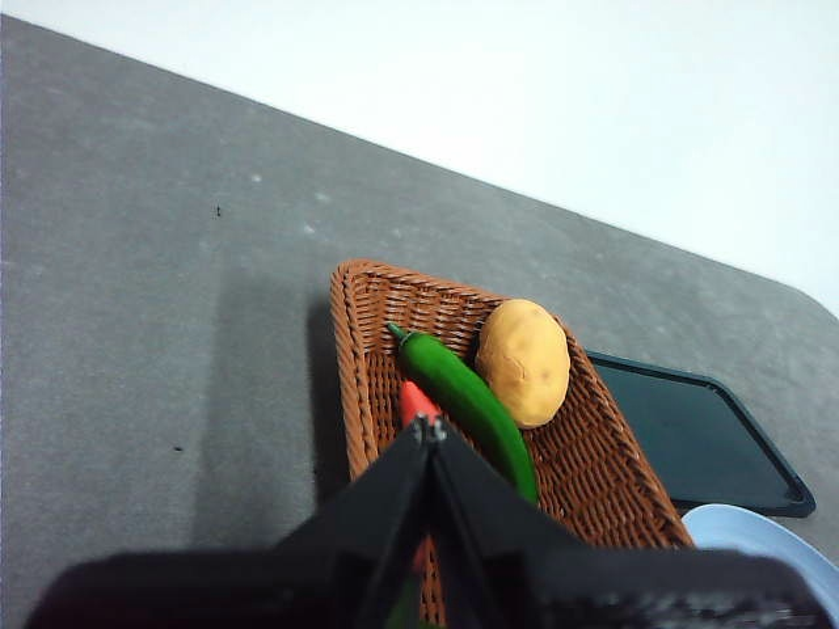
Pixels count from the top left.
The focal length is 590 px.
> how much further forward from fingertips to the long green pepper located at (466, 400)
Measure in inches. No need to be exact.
Approximately 9 inches
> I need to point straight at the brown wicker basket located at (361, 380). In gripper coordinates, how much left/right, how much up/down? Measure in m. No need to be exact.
Left 0.04 metres and down 0.07 metres
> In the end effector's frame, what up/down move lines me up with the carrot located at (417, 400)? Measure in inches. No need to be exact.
Down 4 inches
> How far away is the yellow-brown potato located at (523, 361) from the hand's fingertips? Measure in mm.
Approximately 261 millimetres
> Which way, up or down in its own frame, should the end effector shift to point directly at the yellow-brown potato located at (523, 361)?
Down
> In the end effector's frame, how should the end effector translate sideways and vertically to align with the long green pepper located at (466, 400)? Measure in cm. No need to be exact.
Right 2 centimetres and down 11 centimetres
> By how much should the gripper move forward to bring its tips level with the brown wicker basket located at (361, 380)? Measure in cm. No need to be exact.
Approximately 16 centimetres
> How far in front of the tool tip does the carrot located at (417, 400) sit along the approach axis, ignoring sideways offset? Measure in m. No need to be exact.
Approximately 0.20 metres
